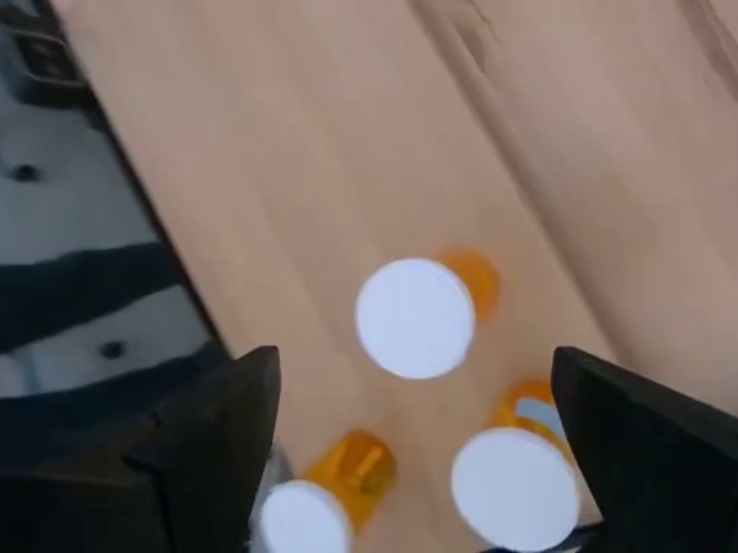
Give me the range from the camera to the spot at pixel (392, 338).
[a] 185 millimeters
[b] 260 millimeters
a
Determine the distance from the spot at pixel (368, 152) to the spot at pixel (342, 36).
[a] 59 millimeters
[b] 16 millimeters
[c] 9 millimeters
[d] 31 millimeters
a
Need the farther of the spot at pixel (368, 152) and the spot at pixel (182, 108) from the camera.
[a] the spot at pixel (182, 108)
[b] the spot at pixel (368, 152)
a
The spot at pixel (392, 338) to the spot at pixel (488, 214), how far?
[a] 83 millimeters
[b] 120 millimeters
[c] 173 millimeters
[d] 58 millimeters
a
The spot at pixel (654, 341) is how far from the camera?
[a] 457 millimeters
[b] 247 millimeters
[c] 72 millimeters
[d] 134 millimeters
b
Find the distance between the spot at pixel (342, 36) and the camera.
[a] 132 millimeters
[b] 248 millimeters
b
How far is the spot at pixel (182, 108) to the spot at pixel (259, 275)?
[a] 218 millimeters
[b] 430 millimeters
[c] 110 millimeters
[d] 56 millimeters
c
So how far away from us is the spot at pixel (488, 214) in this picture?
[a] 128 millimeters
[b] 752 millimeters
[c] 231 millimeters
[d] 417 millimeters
c
